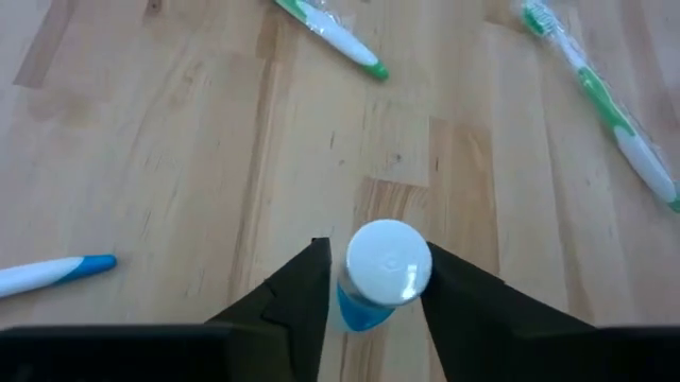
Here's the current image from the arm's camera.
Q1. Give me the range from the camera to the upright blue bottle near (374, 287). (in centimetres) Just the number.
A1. 8.6

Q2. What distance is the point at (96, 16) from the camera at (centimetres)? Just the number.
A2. 18.8

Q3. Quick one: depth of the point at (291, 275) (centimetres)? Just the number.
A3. 8.0

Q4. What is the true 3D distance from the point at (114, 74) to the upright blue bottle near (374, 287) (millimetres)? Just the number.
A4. 182

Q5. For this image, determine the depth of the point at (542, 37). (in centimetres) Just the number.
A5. 25.9

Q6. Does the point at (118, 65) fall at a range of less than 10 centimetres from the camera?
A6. No

